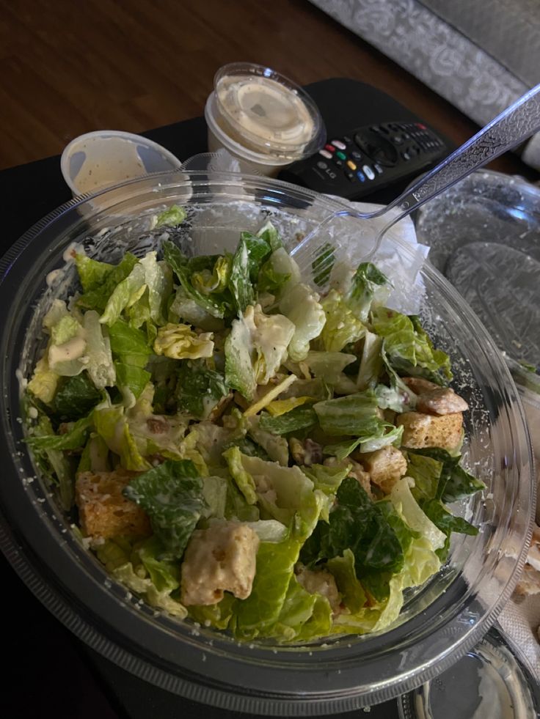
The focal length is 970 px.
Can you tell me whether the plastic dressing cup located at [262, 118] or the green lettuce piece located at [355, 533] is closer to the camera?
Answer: The green lettuce piece.
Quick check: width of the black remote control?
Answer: 42 millimetres.
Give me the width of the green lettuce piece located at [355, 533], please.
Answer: 41 millimetres.
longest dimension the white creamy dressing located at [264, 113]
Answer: 68 millimetres.
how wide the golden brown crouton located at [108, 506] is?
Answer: 33 millimetres.
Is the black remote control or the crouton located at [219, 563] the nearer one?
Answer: The crouton.
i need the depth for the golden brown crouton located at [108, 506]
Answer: 417 millimetres.
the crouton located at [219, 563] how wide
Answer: 33 millimetres.
